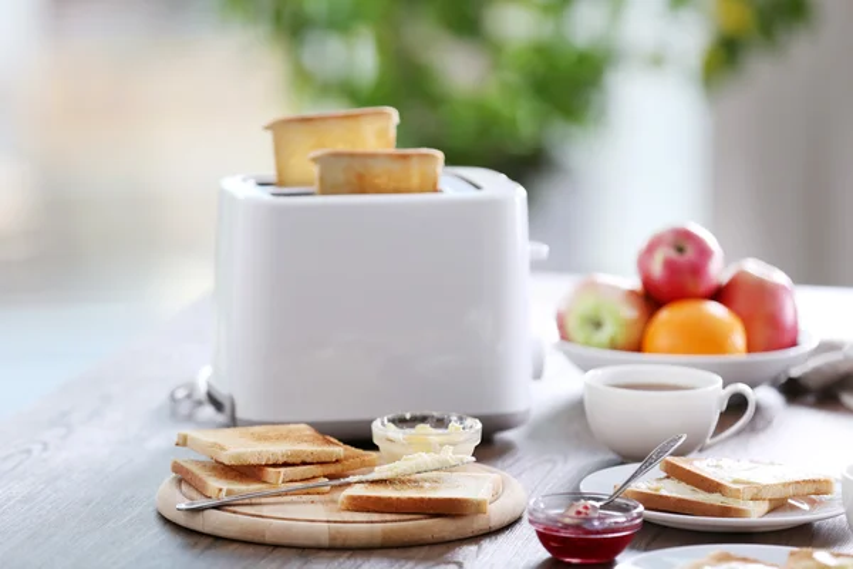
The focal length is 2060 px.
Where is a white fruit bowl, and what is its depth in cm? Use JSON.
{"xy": [715, 364], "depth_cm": 179.0}
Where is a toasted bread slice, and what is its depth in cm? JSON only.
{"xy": [747, 478], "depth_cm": 146.7}
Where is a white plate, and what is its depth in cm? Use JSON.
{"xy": [720, 524], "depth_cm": 143.6}
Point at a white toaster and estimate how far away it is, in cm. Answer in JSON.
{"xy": [371, 305], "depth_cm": 166.8}
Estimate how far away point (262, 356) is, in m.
1.66
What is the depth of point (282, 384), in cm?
166.7
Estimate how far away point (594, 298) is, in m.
1.87
